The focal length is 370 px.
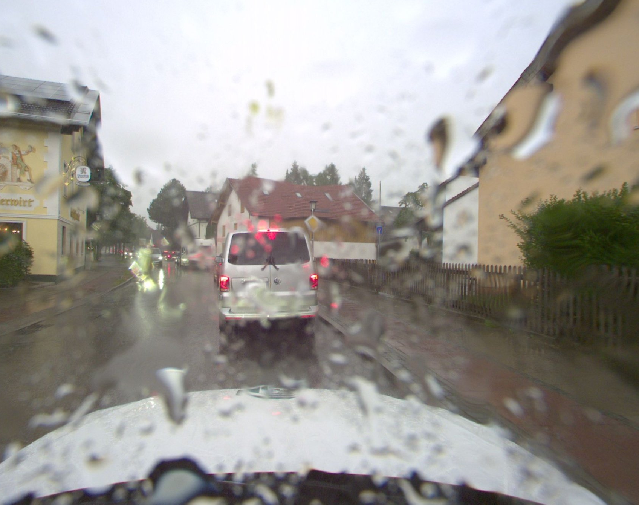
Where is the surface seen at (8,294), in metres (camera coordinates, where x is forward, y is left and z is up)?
(11.63, 11.30, -1.52)

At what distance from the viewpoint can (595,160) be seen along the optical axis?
925 cm

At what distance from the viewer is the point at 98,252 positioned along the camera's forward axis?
4619cm

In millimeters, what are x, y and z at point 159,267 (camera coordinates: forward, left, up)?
(35138, 16513, -1507)

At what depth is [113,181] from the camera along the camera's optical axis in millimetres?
30641

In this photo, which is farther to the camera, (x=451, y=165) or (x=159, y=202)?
(x=159, y=202)

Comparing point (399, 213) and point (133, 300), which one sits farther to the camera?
point (399, 213)

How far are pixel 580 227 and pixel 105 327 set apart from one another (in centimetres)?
821

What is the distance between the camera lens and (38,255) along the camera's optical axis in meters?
13.7

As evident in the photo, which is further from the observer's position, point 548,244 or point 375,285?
point 375,285

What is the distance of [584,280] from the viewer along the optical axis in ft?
18.3

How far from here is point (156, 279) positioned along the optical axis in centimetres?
3488

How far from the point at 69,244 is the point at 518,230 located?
19.6 meters

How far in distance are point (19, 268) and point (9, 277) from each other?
1.45 feet

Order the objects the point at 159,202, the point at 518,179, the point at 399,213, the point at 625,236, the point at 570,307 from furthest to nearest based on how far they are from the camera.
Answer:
1. the point at 159,202
2. the point at 399,213
3. the point at 518,179
4. the point at 570,307
5. the point at 625,236

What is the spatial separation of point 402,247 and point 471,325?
3761 centimetres

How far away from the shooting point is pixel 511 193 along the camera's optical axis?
10.9 m

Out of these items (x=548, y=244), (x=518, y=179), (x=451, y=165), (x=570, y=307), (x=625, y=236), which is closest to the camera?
(x=625, y=236)

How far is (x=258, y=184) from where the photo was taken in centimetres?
4005

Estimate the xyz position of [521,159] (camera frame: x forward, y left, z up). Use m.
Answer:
(10.69, -5.21, 2.43)

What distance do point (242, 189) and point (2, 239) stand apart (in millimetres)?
26946

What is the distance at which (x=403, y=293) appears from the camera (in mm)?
10575

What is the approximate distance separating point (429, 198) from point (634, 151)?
2277cm
